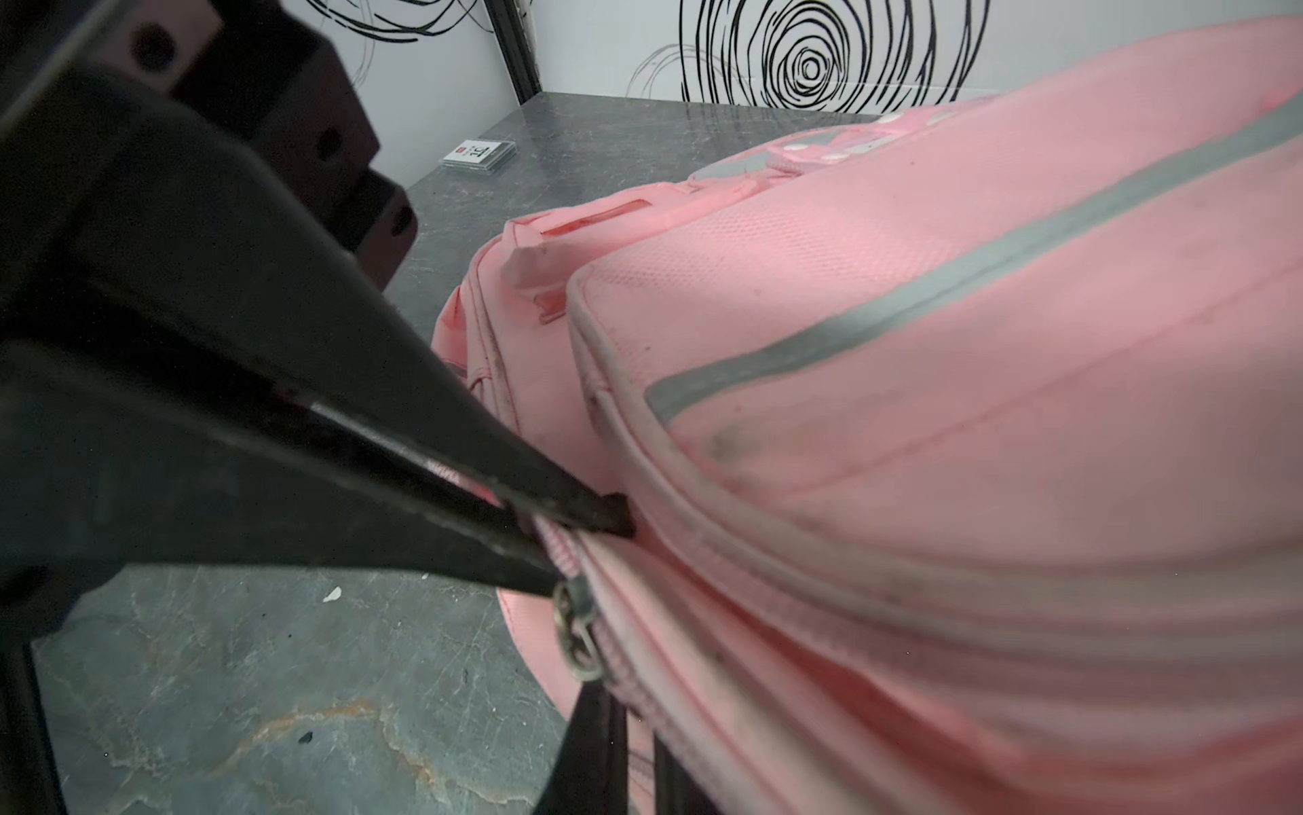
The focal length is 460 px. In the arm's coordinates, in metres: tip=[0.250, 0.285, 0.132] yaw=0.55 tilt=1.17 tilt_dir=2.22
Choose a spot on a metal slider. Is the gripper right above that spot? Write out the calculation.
Metal slider: pixel (578, 636)
Spot straight below the gripper: (630, 665)
Error right in the picture ≈ -0.002 m
Error up in the picture ≈ -0.001 m
Picture right, in the arm's axes = (cos(yaw), sin(yaw)) = (cos(0.55), sin(0.55)) = (0.853, 0.523)
Picture up, in the arm's axes = (-sin(yaw), cos(yaw)) = (-0.523, 0.853)
Move = error right × picture right + error up × picture up = -0.002 × (0.853, 0.523) + (-0.001) × (-0.523, 0.853) = (-0.001, -0.002) m
Target = tip + move = (0.250, 0.285) + (-0.001, -0.002) = (0.249, 0.283) m
Length of the move = √((-0.001)² + (-0.002)²) = 0.002 m
Lined up (within 0.02 m)? 0.002 < 0.02, so yes
